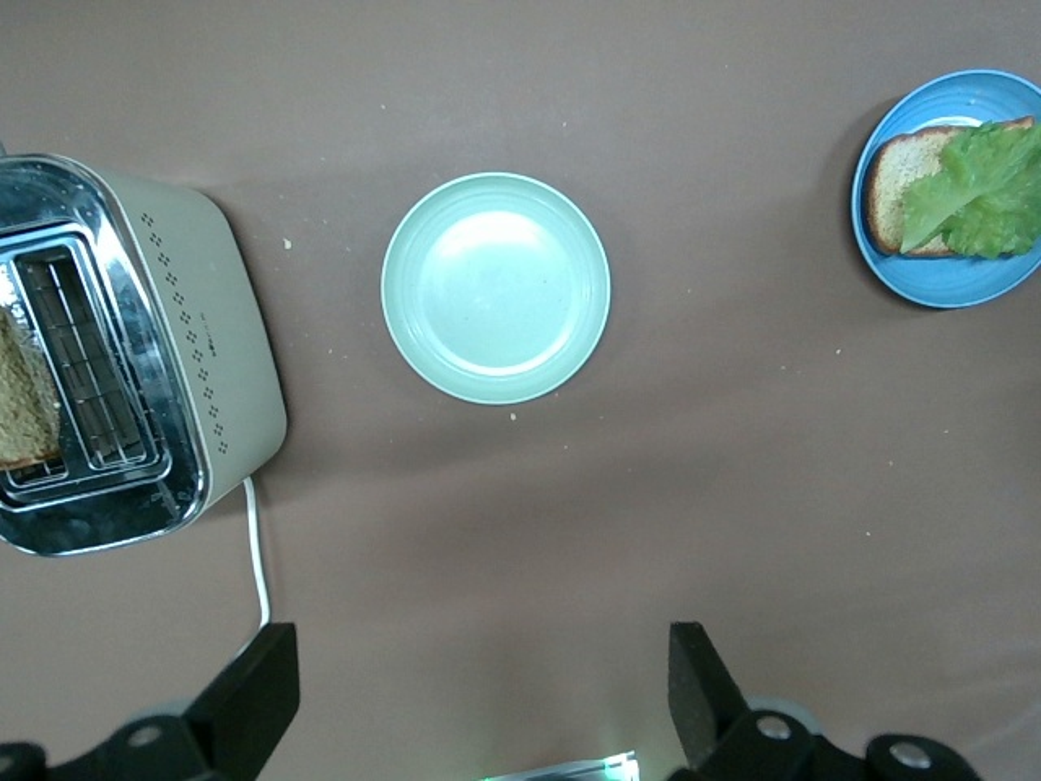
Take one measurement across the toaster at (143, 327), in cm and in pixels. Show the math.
Physical size ≈ 24.4 cm
Endpoints: (143, 179), (143, 539)
Apparent size = 539 − 179 = 360 px
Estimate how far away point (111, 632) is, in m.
0.623
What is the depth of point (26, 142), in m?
0.530
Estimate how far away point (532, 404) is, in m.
0.594
